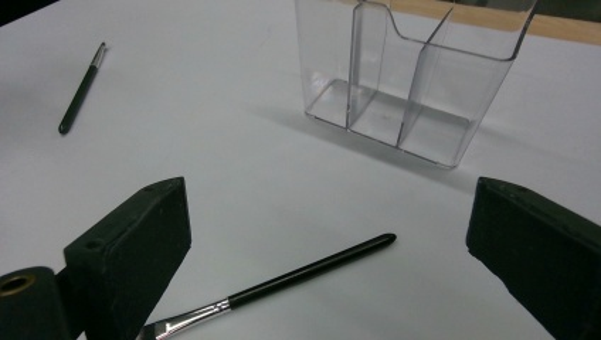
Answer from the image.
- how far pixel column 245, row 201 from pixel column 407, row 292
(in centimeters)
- Around 11.4 cm.
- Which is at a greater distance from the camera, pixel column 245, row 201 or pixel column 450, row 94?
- Pixel column 245, row 201.
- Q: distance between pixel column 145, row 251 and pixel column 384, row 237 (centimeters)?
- Around 14.5 cm.
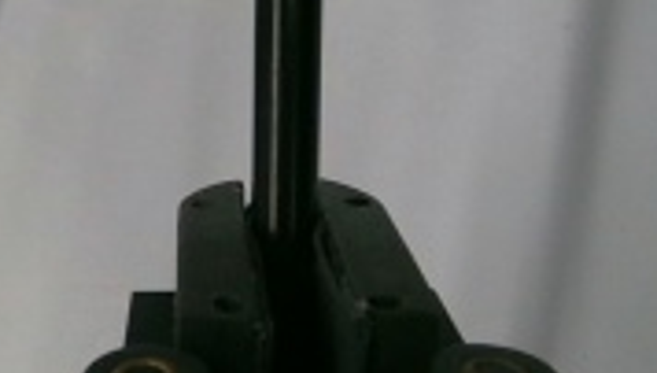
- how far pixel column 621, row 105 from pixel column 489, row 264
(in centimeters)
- Around 3.8 cm.
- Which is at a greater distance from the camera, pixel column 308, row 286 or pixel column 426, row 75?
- Pixel column 426, row 75.
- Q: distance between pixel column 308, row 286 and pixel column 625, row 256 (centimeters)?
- Around 8.3 cm.
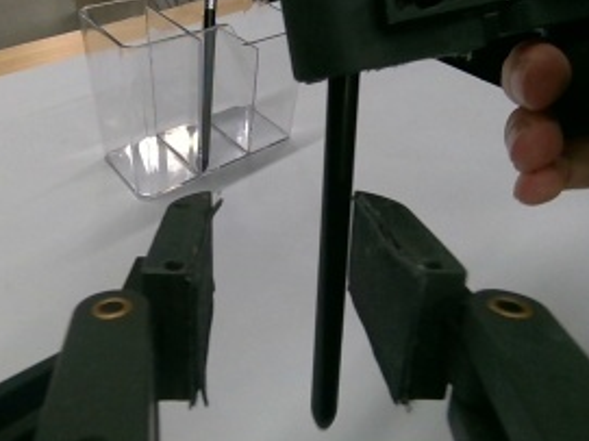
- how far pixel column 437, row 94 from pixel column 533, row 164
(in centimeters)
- Around 27.4 cm.
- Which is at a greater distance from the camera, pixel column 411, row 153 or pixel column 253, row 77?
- Pixel column 411, row 153.
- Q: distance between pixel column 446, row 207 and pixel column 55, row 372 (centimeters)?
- Around 29.4 cm.
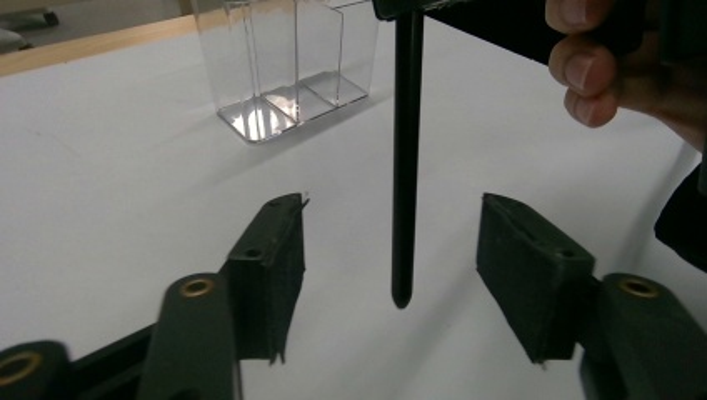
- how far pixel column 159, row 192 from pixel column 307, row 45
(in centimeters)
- Around 14.0 cm.
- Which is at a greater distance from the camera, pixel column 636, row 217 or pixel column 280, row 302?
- Pixel column 636, row 217.
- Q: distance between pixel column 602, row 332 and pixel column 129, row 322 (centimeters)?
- Around 19.3 cm.
